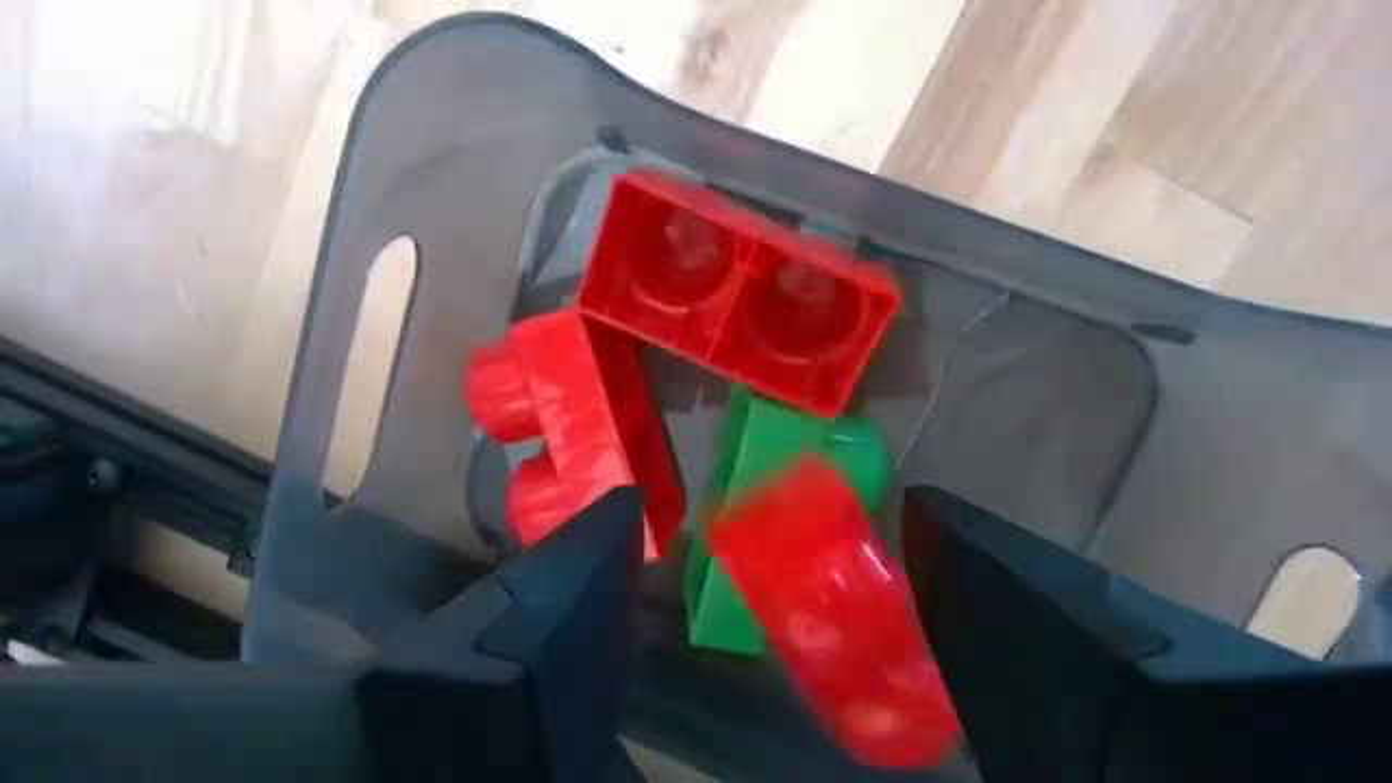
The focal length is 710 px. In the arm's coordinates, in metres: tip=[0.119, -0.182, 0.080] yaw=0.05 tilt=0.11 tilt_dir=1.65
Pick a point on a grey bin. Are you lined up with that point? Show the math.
Grey bin: at (1023, 414)
Where the gripper would land: (749, 434)
Error right in the picture ≈ 0.079 m
Error up in the picture ≈ -0.006 m (measured in the arm's xy plane; from this camera angle, the point appears above the landing spot)
Picture right, in the arm's axes = (cos(yaw), sin(yaw)) = (cos(0.05), sin(0.05)) = (0.999, 0.050)
Picture up, in the arm's axes = (-sin(yaw), cos(yaw)) = (-0.050, 0.999)
Move = error right × picture right + error up × picture up = 0.079 × (0.999, 0.050) + (-0.006) × (-0.050, 0.999) = (0.079, -0.002) m
New position = tip + move = (0.119, -0.182) + (0.079, -0.002) = (0.198, -0.184) m
Length of the move = √(0.079² + (-0.002)²) = 0.079 m
Lined up (within 0.02 m)? 0.079 ≥ 0.02, so no
